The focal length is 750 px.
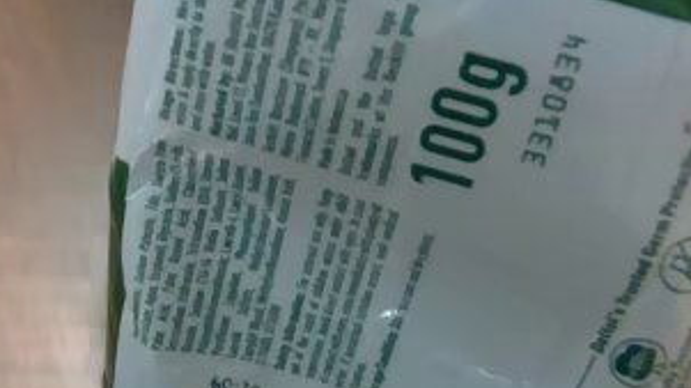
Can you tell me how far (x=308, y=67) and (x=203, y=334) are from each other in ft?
0.081

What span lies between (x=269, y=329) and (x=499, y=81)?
2.7cm

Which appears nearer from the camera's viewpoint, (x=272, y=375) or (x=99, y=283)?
(x=272, y=375)

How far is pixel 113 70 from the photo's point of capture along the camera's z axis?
8.8 cm

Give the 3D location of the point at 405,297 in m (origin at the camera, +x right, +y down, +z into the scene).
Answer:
(0.005, 0.008, 0.061)

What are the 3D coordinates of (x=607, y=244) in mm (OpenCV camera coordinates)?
(20, 4, 58)

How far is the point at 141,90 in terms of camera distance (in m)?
0.059

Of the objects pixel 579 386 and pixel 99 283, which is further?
pixel 99 283

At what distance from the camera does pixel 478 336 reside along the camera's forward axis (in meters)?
0.061

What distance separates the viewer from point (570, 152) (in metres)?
0.056

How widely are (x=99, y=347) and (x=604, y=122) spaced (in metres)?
0.076

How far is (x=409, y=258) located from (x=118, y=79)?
4.7 centimetres

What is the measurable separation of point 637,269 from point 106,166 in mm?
63

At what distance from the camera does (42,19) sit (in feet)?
0.285

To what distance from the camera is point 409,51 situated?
0.055 meters

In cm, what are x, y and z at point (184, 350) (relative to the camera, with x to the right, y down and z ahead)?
(-1.4, 1.4, 6.4)

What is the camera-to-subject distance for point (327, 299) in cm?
6.1

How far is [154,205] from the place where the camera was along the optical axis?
6.2cm

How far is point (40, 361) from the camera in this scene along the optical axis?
105mm

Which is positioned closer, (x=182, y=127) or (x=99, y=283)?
(x=182, y=127)
